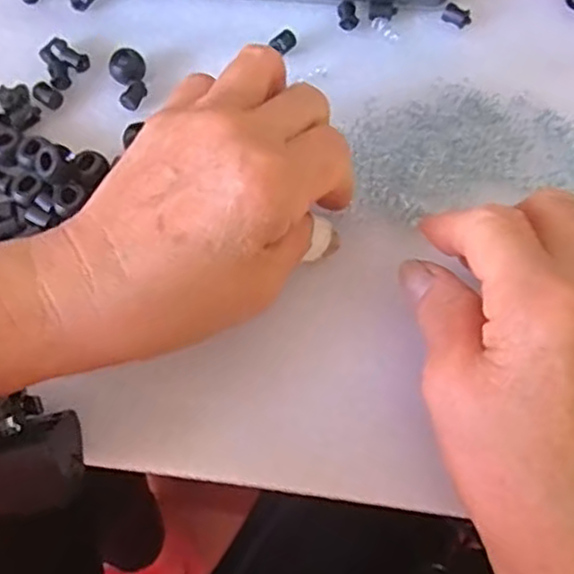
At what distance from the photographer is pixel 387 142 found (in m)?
0.318

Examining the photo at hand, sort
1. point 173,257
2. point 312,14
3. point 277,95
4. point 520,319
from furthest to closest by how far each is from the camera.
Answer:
point 312,14
point 277,95
point 173,257
point 520,319

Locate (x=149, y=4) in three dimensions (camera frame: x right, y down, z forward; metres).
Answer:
(-0.075, -0.155, 0.368)

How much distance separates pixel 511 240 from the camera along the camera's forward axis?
215 millimetres

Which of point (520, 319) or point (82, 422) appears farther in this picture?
point (82, 422)

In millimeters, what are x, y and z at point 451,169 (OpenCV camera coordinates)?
(76, -55, 310)

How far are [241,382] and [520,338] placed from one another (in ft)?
0.399

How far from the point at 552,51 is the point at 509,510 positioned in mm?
248

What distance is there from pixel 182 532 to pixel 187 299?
716 mm

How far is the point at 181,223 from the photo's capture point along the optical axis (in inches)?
8.65

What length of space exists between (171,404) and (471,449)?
12.3 centimetres

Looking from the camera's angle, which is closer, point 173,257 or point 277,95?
point 173,257

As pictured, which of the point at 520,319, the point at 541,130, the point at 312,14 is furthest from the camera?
the point at 312,14

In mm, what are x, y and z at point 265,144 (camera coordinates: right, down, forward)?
(-7, -46, 218)

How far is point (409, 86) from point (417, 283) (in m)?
0.123

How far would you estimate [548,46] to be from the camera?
34.5cm

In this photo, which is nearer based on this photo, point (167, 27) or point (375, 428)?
point (375, 428)

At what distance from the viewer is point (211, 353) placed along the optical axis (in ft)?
0.923

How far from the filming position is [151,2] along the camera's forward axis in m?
0.369

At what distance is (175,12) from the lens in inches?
14.32

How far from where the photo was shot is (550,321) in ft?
0.631

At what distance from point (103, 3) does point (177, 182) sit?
206 millimetres

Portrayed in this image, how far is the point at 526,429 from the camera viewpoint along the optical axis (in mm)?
197
